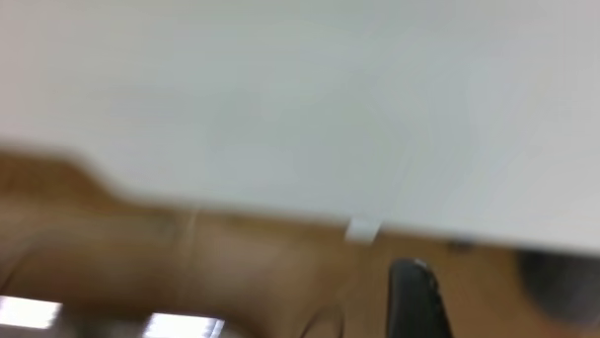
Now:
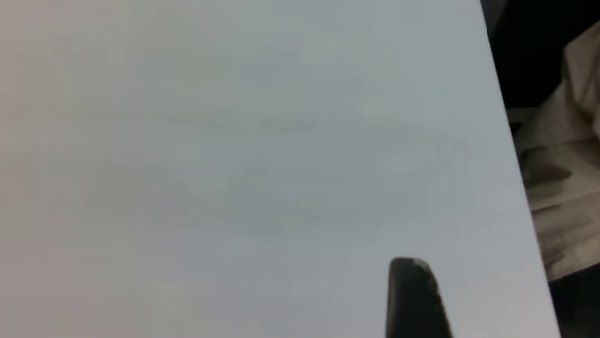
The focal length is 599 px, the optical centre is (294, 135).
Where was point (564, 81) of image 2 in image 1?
out of view
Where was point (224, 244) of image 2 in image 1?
[328, 55]
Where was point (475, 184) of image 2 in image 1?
out of view
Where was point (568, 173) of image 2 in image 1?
out of view
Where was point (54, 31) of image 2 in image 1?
out of view
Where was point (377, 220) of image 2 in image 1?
[503, 42]
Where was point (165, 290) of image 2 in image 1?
[265, 98]
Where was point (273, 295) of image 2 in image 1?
[376, 115]
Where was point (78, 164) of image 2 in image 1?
out of view
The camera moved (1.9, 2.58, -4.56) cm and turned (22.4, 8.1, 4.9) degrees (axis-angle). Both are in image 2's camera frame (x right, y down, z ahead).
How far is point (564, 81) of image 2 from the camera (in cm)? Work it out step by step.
In image 1: out of view, so can't triangulate
Estimated depth ≈ 78.8 cm
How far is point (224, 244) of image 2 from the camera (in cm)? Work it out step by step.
In image 1: (328, 55)
Lens distortion: small
Without the rotation = (328, 55) rotated by (-22.4, -8.1, -4.9) degrees = (245, 294)
Shift in y = 294 − 244 = 50 px
Pixels from centre = 294 − 135 = 159 px
Depth = (focal length × move down − pixels from centre × move ahead) / shift = (599 × 2.58 − 159 × (-4.56)) / 50 = (1545.42 − (-725.04)) / 50 = 2270.46 / 50 = 45.4 cm
